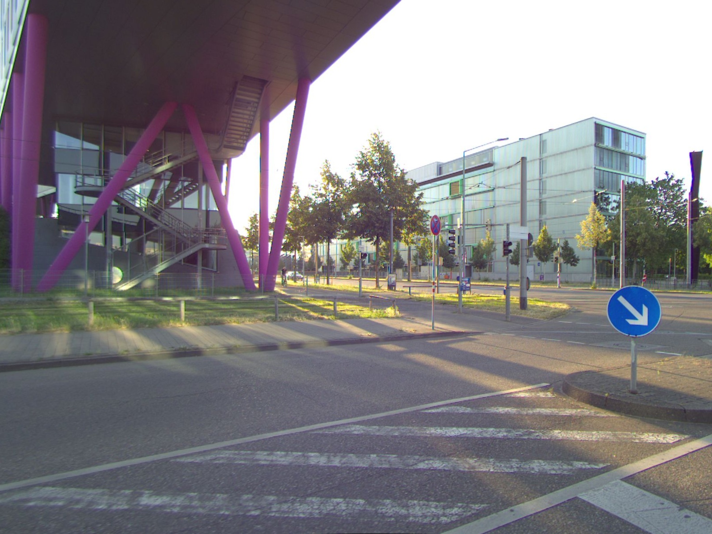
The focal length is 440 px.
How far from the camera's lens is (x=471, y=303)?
66.8 ft

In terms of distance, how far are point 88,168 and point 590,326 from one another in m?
34.4

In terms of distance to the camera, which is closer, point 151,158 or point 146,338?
point 146,338

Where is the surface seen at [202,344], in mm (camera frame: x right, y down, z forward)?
(-3140, 1531, 9184)

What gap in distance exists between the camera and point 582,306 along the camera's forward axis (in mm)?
18919

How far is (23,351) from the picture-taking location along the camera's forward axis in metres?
8.27

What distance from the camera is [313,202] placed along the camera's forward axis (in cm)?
4686

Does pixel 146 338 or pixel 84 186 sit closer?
pixel 146 338

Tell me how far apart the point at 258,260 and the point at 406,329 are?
21722 millimetres

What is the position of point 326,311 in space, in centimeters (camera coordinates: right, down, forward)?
(-106, 159, 1641)

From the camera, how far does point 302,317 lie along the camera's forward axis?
1361cm

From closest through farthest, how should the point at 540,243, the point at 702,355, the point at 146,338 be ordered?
1. the point at 702,355
2. the point at 146,338
3. the point at 540,243

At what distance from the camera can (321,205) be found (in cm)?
4623

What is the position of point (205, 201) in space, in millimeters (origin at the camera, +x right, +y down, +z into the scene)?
(-11784, -4933, 35130)

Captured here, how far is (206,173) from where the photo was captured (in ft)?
98.8

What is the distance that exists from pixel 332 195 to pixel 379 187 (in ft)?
30.3

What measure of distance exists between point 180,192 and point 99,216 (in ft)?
19.3

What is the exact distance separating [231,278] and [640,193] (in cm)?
6177

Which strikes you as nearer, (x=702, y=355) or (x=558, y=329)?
(x=702, y=355)

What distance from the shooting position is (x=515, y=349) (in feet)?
29.9

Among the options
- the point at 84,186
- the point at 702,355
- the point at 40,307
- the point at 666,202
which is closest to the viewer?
the point at 702,355

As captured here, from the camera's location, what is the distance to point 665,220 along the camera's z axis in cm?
6227

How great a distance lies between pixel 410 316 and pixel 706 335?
8.45 meters
